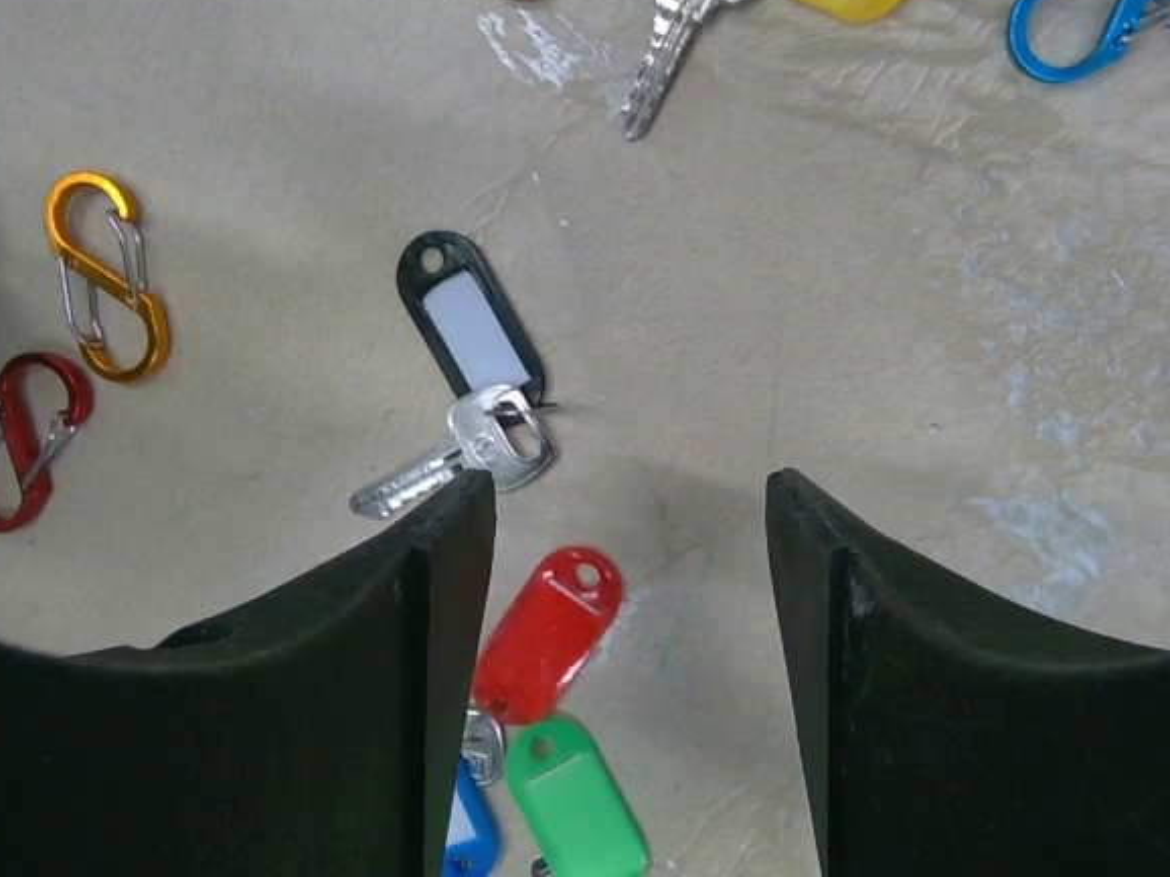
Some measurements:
the key tag at (565, 608)_width: 0.022 meters.
the key tag at (565, 608) size along longest axis: 0.048 meters.
true distance the orange clip at (128, 290) to the key tag at (565, 608): 0.131 meters.
measured depth of the red clip at (29, 456): 0.199 meters.
